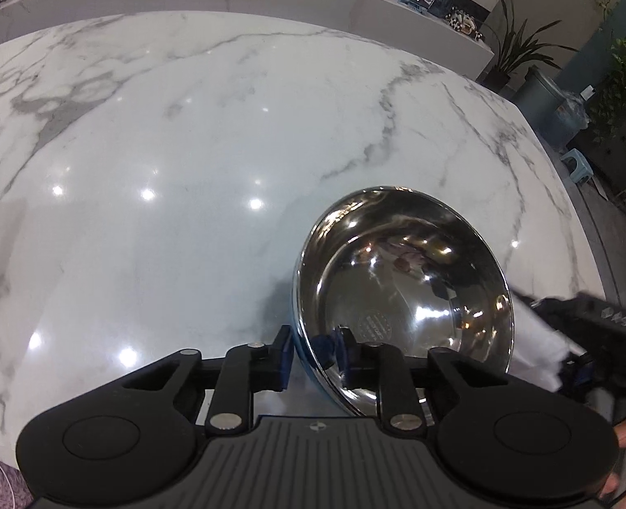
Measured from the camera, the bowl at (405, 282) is 17 cm away.
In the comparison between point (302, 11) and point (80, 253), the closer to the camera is point (80, 253).
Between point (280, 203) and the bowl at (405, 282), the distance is 11 cm.
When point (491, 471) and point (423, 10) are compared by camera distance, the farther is point (423, 10).
